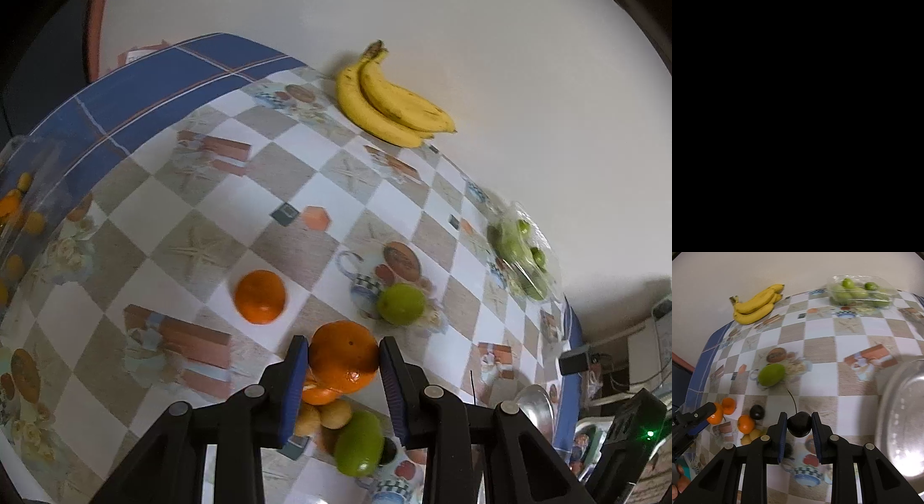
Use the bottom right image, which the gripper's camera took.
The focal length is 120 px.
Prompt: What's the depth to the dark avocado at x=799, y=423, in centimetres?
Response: About 11.3 cm.

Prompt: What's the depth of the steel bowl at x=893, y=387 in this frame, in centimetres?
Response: About 14.3 cm.

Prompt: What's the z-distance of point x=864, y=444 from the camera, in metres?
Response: Around 0.133 m.

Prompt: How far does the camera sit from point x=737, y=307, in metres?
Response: It's about 0.337 m away.

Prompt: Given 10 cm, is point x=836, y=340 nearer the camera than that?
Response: no

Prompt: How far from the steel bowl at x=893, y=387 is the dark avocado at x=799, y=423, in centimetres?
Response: 15.6 cm

